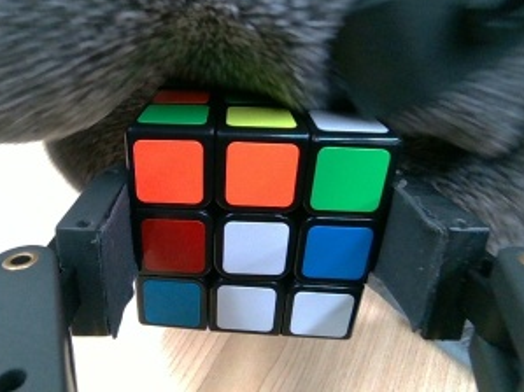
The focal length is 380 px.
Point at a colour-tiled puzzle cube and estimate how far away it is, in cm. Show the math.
Position in the image: (260, 179)
Opposite edges: (131, 204), (383, 225)
Size in pixels = sqrt((383 - 131)^2 + (225 - 204)^2) = 253 px
True size: about 5.7 cm
Depth = focal length * true size / size in pixels = 380 * 5.7 / 253 = 8.6 cm
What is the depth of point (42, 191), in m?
0.255
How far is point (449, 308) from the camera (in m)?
0.069
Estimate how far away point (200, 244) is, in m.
0.091
